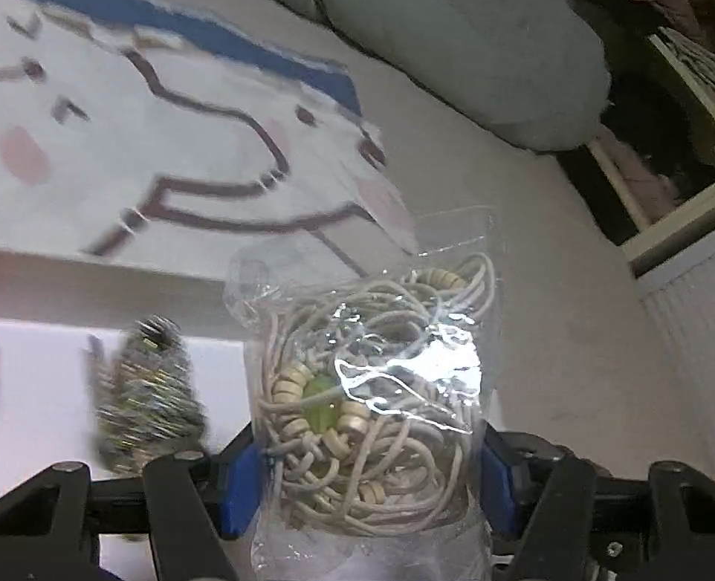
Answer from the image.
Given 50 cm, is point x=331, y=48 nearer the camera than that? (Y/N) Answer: N.
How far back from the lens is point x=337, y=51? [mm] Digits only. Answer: 660
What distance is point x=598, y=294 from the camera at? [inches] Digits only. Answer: 32.9
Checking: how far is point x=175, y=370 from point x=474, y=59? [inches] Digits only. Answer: 30.2
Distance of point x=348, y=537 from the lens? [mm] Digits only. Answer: 122
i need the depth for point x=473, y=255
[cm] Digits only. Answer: 14.7
